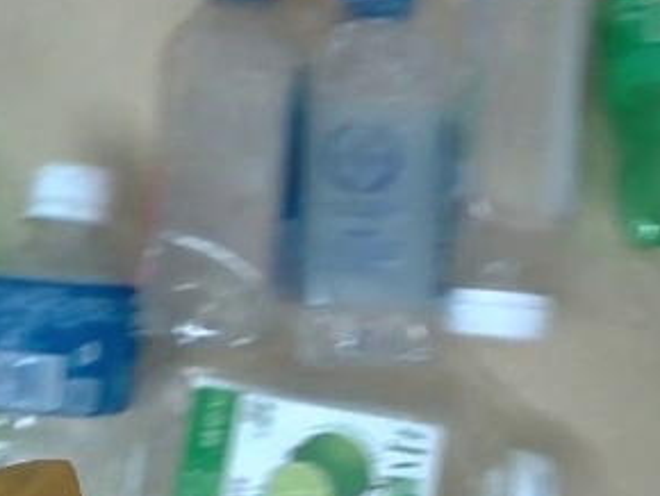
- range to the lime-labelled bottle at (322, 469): 33.5 centimeters
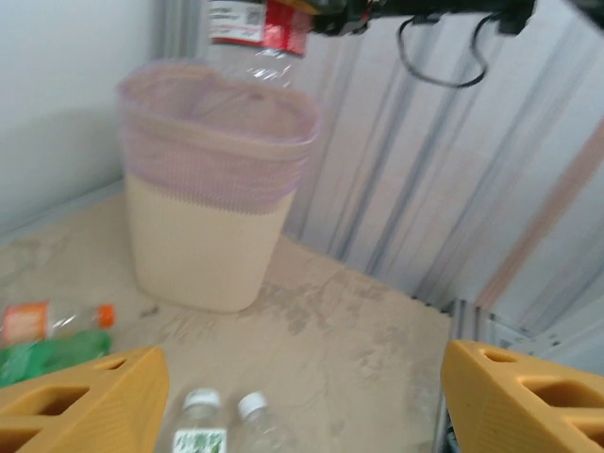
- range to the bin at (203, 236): 47.4 centimeters
